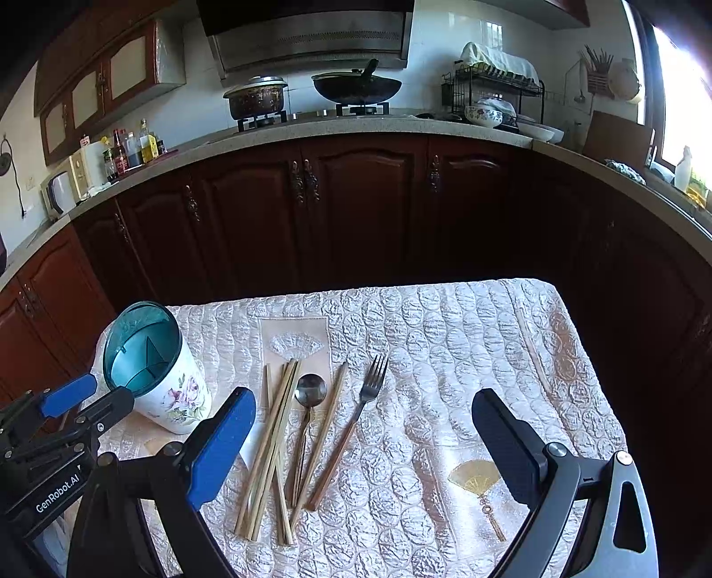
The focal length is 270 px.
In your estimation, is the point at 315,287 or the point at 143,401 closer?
the point at 143,401

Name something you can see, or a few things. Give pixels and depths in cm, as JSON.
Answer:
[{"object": "quilted bench", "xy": [445, 338], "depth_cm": 37.1}, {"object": "floral holder", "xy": [171, 391], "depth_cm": 23.9}]

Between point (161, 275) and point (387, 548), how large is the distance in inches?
49.37

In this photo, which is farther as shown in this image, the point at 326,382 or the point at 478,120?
the point at 478,120

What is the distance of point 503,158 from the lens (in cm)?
74.6

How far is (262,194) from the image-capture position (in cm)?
81.5

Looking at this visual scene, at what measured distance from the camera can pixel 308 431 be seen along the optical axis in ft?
0.979

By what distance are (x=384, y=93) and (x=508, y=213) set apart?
652 mm

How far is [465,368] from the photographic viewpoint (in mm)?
347

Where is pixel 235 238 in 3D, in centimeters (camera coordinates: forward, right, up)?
(91.1, -45.3, 28.4)

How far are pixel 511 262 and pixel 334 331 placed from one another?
3.078 feet

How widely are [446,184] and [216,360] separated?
0.853 meters

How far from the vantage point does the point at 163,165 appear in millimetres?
660

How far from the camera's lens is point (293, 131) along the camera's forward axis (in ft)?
2.186

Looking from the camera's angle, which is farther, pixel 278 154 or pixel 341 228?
pixel 341 228

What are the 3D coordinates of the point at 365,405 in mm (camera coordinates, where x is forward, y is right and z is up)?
(321, 8, -108)

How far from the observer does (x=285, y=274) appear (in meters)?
1.036

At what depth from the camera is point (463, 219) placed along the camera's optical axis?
911 mm
